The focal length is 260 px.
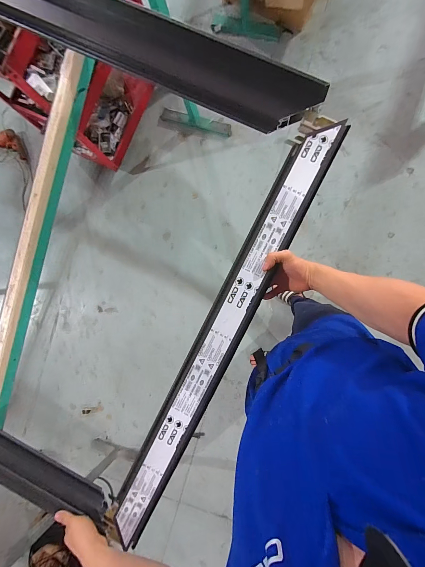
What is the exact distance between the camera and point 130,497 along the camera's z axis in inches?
21.74

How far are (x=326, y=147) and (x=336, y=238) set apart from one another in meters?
0.941

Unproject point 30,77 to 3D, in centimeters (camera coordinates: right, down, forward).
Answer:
(-76.5, -86.9, 123.7)

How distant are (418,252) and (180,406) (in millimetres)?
1473

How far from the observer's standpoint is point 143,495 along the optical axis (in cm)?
54.7

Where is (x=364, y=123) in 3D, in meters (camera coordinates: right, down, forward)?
(0.865, -0.896, 1.467)

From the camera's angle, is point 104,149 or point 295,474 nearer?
point 295,474

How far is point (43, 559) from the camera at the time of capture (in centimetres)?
140.7

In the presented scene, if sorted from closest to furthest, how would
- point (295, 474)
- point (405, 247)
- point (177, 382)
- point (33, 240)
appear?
point (295, 474) < point (177, 382) < point (33, 240) < point (405, 247)

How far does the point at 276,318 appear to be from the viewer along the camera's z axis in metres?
1.390

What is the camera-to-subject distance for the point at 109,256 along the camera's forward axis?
1.564m

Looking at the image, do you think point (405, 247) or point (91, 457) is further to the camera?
point (91, 457)

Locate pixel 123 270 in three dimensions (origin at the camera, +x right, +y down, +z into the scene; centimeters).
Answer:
(-50.5, -6.8, 154.2)

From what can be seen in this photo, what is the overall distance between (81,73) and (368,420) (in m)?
0.908

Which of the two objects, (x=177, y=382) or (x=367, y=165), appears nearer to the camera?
(x=177, y=382)

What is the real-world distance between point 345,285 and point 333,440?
0.904 ft

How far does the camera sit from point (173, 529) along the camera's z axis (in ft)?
4.634

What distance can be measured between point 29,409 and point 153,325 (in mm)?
934

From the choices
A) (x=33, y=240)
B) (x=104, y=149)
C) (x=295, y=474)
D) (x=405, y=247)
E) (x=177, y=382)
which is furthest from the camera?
(x=104, y=149)

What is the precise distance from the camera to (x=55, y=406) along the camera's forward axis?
158.6 cm

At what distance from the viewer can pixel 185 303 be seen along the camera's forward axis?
1.497 metres

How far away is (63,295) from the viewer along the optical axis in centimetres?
159.9

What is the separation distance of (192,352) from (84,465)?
4.799ft
